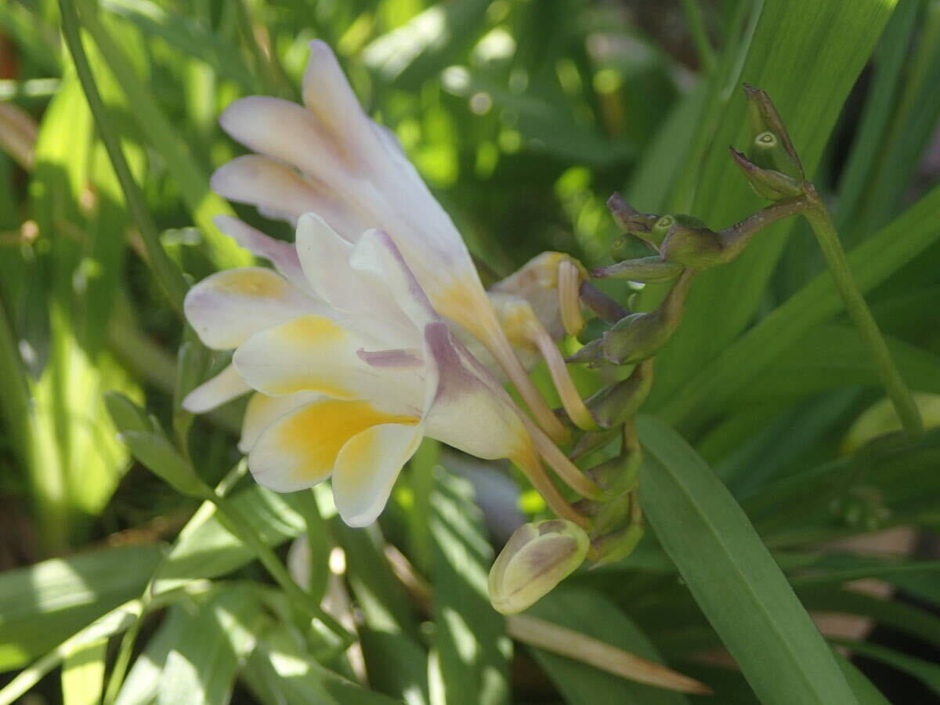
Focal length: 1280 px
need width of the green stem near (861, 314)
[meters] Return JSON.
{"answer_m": 0.002}
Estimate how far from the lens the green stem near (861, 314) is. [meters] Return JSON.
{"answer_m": 0.131}
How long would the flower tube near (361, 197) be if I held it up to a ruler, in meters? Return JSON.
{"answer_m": 0.051}
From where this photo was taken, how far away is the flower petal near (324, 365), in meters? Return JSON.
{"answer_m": 0.126}
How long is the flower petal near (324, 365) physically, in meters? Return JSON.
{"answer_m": 0.018}
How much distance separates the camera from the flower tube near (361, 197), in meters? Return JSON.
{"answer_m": 0.140}
